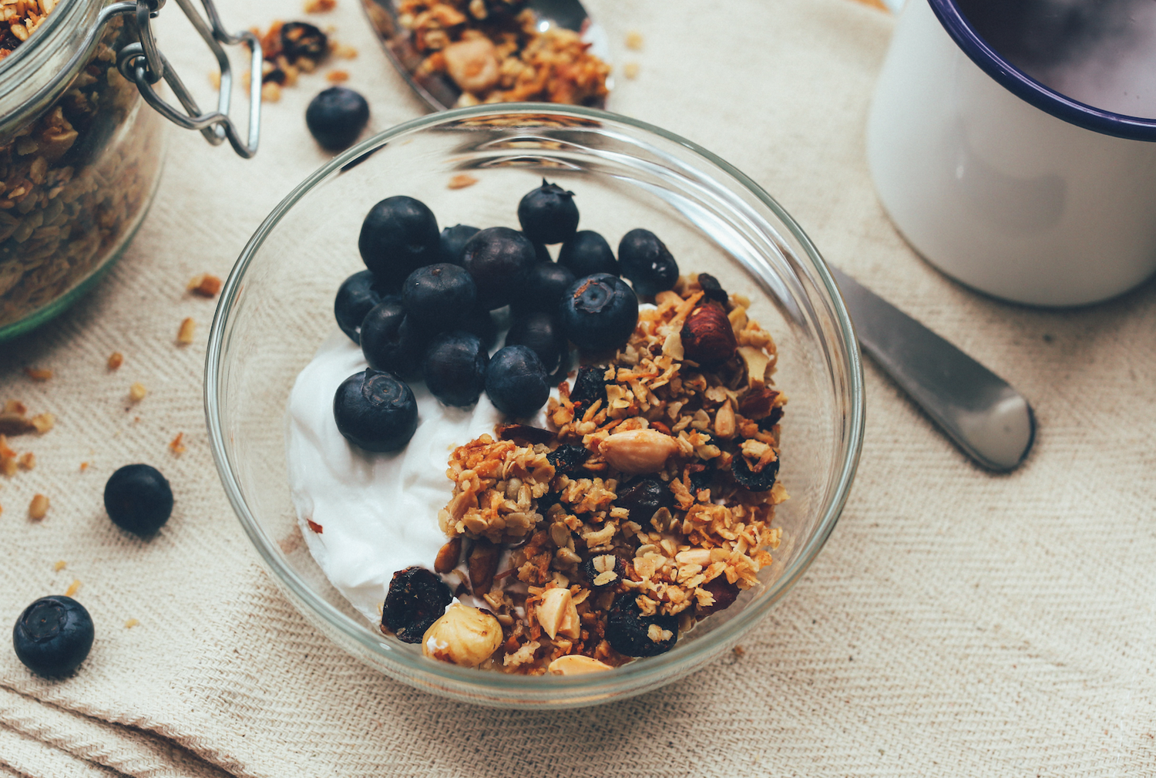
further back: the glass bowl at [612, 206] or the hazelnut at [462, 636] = glass bowl
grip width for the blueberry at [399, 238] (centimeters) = 1.6
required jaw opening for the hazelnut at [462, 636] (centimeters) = 1.3
